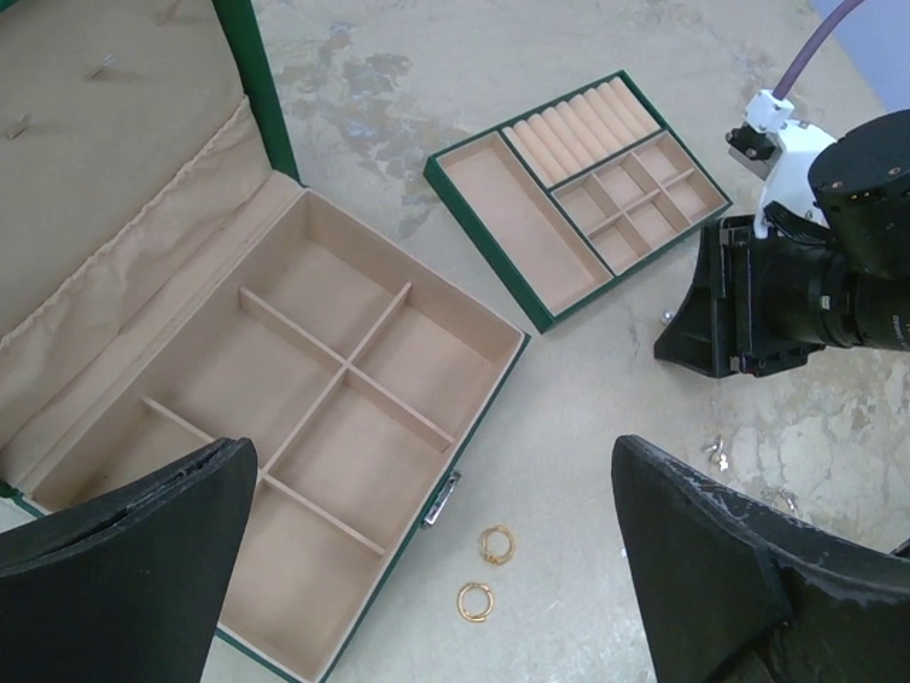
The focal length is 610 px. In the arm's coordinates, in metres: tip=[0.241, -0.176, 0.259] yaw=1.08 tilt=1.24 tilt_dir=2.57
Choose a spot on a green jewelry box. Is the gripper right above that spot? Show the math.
Green jewelry box: pixel (576, 188)
Going straight down, the gripper lands at: (354, 538)
Offset right in the image ≈ 0.160 m
Offset up in the image ≈ 0.282 m
Image right, in the arm's axes = (cos(yaw), sin(yaw)) = (cos(1.08), sin(1.08)) = (0.471, 0.882)
Image up, in the arm's axes = (-sin(yaw), cos(yaw)) = (-0.882, 0.471)
Move = offset right · image right + offset up · image up = 0.160 · (0.471, 0.882) + 0.282 · (-0.882, 0.471) = (-0.173, 0.274) m
Goal = tip + move = (0.241, -0.176) + (-0.173, 0.274) = (0.068, 0.098) m
Length of the move = √((-0.173)² + 0.274²) = 0.324 m
Lined up (within 0.02 m)? 0.324 ≥ 0.02, so no
